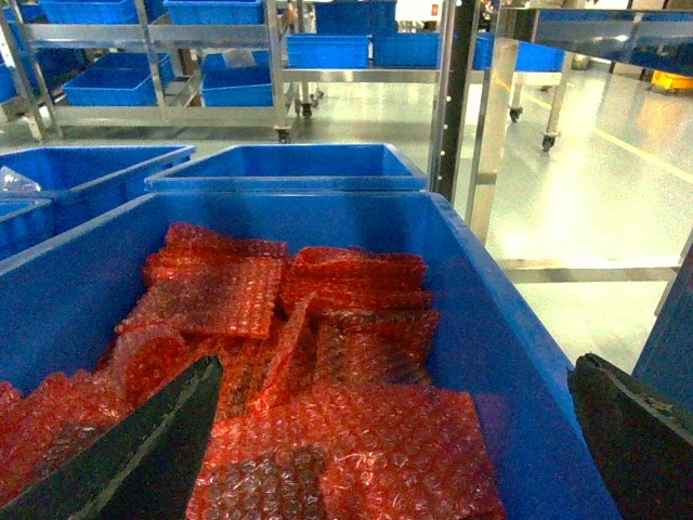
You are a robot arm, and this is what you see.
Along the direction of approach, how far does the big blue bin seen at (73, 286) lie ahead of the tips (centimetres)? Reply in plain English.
The axial distance from the jaws to the big blue bin seen at (73, 286) is 21.9 centimetres.
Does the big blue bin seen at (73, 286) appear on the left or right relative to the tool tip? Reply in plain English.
To center on the big blue bin seen at (73, 286), the arm must translate left.
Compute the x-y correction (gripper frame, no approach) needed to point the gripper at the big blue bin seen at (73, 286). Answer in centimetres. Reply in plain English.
To line the gripper up with the big blue bin seen at (73, 286) in its own frame, it should move 24.2 centimetres left and 11.8 centimetres down.
